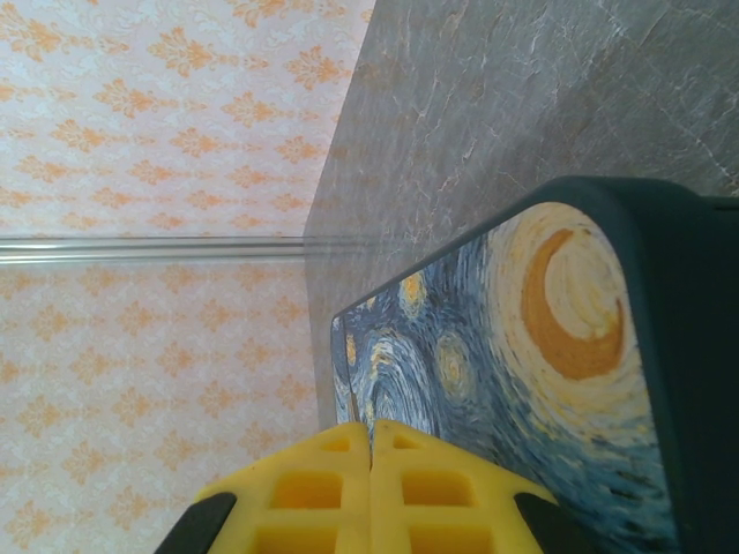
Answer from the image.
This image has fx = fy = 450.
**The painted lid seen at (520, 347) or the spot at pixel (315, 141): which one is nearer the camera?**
the painted lid seen at (520, 347)

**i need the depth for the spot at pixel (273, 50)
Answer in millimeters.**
roughly 426 mm

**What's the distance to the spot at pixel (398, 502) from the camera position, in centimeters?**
roughly 6.2 cm

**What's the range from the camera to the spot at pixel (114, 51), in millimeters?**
roughly 408 mm

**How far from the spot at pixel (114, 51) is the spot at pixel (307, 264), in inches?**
roughly 16.3 in

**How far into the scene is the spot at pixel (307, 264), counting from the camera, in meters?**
roughly 0.755 m

